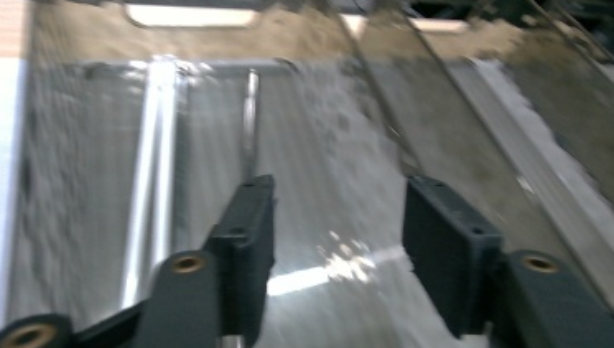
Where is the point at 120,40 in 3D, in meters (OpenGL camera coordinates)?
(-0.124, 0.089, -0.238)

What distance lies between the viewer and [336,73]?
224 millimetres

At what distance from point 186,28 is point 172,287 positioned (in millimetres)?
232

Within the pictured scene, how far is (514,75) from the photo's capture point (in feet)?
1.093

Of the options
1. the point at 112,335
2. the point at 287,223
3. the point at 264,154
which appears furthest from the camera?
the point at 264,154

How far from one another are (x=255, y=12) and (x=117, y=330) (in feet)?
0.776

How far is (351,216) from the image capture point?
0.734 feet

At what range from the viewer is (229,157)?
0.749ft

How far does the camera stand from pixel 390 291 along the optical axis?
0.200 m

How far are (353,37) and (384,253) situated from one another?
4.83 inches

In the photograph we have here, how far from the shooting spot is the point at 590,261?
0.258 m

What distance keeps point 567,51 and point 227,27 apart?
0.271 metres

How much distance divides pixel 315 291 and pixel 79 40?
212 millimetres

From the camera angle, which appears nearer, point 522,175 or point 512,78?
point 522,175

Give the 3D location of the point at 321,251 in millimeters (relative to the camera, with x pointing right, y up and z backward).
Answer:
(9, -45, -209)

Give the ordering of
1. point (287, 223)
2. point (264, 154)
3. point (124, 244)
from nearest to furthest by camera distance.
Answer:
1. point (124, 244)
2. point (287, 223)
3. point (264, 154)

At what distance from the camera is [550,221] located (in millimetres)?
164

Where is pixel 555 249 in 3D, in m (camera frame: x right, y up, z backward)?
(0.115, -0.035, -0.162)

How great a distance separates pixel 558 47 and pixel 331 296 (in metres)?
0.279

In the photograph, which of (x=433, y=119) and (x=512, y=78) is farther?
(x=512, y=78)

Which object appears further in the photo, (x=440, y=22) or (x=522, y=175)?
(x=440, y=22)

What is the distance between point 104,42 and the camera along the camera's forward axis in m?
0.234

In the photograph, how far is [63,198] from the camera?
0.155 m
